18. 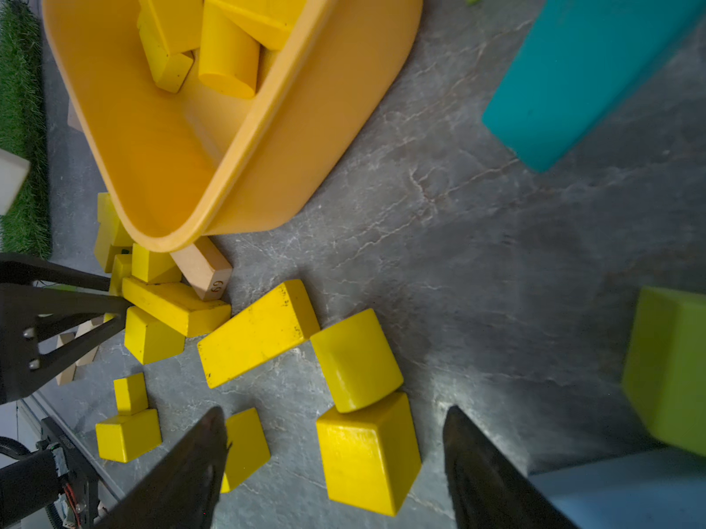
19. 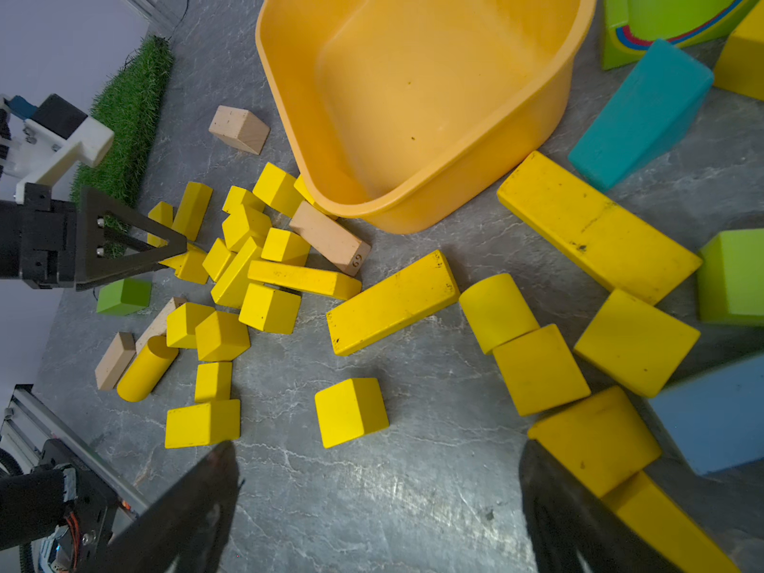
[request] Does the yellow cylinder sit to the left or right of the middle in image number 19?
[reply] Left
